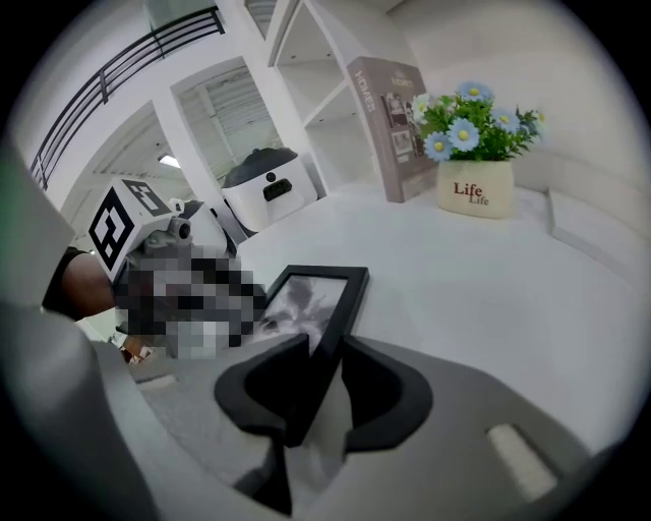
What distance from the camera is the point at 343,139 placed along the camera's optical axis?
1.508ft

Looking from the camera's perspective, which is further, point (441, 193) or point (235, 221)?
point (235, 221)

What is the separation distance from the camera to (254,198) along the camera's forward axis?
76.1cm

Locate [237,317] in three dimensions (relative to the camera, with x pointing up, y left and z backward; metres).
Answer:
(-0.056, 0.085, -0.131)

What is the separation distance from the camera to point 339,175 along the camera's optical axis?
51.3cm

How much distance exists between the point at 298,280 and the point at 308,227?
19.4 cm

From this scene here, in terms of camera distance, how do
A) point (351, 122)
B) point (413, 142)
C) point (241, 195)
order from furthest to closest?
point (241, 195) > point (351, 122) > point (413, 142)

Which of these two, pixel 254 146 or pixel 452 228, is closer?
pixel 452 228

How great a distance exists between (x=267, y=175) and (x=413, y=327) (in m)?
0.903

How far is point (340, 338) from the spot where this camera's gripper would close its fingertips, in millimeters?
24

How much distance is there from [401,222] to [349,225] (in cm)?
9.4

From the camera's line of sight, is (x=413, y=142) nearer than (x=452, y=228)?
No

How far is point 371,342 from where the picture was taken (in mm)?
91

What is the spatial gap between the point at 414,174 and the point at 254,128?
4.566 m

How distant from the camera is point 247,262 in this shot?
0.328m

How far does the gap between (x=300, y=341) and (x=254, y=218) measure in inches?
33.91

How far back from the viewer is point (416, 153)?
0.795ft

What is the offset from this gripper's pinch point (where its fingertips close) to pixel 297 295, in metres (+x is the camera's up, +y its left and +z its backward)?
(0.015, 0.024, -0.053)

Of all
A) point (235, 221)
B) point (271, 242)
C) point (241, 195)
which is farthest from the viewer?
point (235, 221)

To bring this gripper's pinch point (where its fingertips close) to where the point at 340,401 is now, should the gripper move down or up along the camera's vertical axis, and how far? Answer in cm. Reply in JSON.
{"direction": "down", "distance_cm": 5.7}

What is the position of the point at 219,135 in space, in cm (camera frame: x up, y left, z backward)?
(264.6, 228.2, -233.1)

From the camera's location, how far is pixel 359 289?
0.142 meters

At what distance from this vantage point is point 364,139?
49.3cm

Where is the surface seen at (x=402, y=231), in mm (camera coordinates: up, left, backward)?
(41, -109, -206)

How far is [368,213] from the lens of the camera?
0.292 metres

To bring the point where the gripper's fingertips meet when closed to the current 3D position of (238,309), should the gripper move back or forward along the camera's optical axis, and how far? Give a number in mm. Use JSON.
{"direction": "forward", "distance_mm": 24}

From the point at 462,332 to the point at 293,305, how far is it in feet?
0.492
